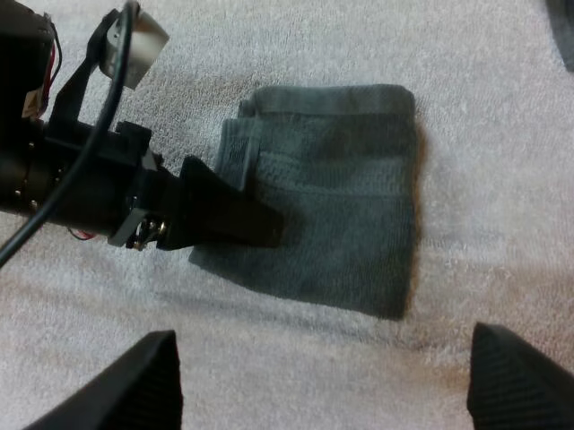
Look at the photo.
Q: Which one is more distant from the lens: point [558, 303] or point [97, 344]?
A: Point [97, 344].
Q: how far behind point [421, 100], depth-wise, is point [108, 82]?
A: 86 mm.
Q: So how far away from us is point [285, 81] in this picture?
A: 424 mm.
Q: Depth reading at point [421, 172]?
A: 377 mm.
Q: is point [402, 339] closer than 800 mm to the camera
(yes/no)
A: Yes.
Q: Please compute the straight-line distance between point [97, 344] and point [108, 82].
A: 222 mm.
